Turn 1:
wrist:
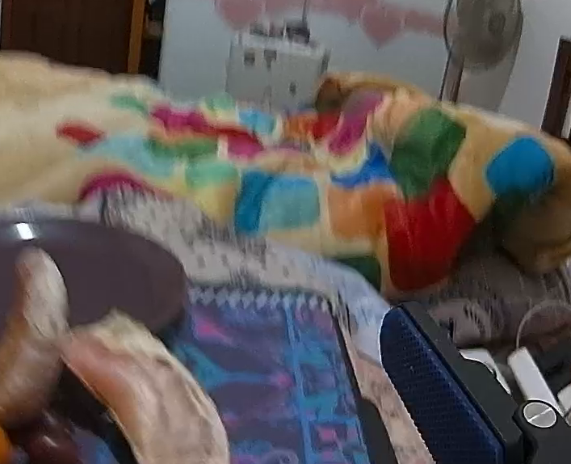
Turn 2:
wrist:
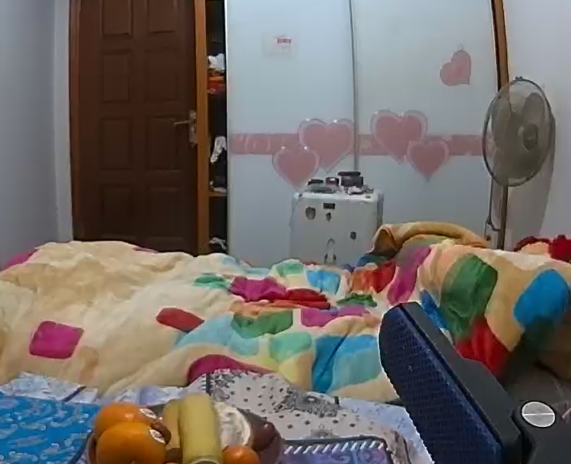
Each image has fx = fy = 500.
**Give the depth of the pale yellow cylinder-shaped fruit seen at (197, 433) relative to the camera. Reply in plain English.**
42.5 cm, roughly.

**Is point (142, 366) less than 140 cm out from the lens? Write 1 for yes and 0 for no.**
1

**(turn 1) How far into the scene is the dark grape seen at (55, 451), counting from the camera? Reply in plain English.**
Approximately 19.4 cm.

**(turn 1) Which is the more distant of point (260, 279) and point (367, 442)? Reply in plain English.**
Looks like point (260, 279).

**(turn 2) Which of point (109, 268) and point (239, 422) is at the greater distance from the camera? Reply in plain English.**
It's point (109, 268).

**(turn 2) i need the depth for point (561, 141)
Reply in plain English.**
It's about 185.7 cm away.

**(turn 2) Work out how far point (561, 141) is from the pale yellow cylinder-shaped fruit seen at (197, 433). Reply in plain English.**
Close to 197.5 cm.

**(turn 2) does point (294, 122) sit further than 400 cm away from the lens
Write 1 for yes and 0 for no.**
0

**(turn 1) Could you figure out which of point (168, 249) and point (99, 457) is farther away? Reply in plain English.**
It would be point (168, 249).

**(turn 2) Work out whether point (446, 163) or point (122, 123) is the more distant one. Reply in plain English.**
Looks like point (122, 123).

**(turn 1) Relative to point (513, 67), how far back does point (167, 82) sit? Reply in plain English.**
Depth difference is 28.1 cm.

